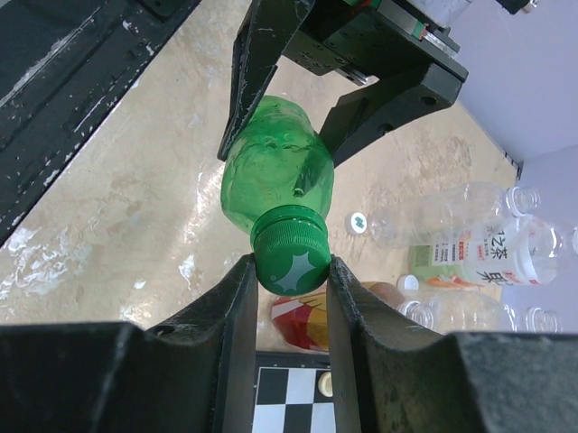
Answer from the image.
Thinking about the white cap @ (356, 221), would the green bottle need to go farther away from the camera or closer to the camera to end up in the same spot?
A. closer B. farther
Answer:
B. farther
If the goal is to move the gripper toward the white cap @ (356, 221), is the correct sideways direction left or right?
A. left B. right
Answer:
B. right
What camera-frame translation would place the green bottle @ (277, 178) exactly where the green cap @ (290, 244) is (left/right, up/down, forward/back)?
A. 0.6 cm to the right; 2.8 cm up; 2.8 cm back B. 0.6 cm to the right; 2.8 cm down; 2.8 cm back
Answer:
B. 0.6 cm to the right; 2.8 cm down; 2.8 cm back
